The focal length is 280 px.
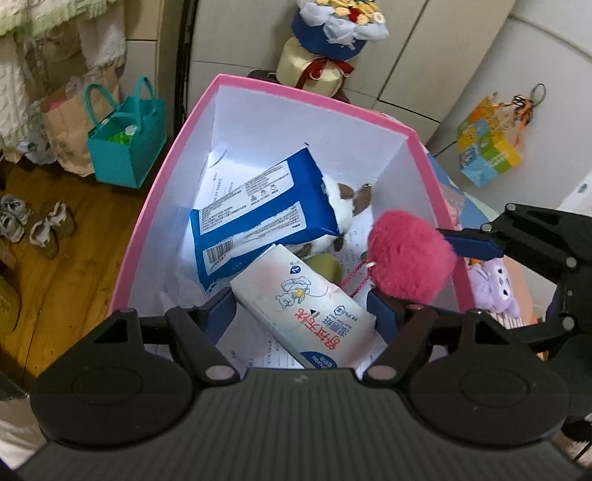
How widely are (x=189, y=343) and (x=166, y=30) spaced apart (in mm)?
1145

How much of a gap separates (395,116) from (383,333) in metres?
1.103

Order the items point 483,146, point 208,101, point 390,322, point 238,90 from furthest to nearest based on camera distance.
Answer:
point 483,146, point 238,90, point 208,101, point 390,322

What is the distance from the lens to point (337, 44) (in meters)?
0.556

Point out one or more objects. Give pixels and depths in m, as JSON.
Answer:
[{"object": "pink box", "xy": [140, 225], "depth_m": 0.117}, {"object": "white tissue pack", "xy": [303, 315], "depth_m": 0.126}, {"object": "purple plush", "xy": [488, 285], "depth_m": 0.289}, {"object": "red pom-pom", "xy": [409, 255], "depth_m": 0.142}, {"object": "white-and-brown plush", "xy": [343, 199], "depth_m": 0.235}, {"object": "blue wipes pack", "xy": [258, 211], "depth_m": 0.205}]

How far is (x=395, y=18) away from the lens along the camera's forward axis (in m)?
0.676

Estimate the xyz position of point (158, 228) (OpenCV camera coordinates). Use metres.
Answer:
(-0.079, 0.000, 0.143)

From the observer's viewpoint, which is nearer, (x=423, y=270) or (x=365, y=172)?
(x=423, y=270)

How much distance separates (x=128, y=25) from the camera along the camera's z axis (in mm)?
668

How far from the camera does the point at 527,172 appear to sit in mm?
612

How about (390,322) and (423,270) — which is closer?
(390,322)

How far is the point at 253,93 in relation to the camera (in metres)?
0.231

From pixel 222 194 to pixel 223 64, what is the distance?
76.1 cm

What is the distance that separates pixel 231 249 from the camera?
0.202 meters

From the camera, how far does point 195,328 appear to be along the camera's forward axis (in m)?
0.082

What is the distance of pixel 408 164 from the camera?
10.13 inches

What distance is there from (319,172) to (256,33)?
787 mm

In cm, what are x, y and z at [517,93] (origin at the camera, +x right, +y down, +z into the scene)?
(76.0, -46.8, 64.4)
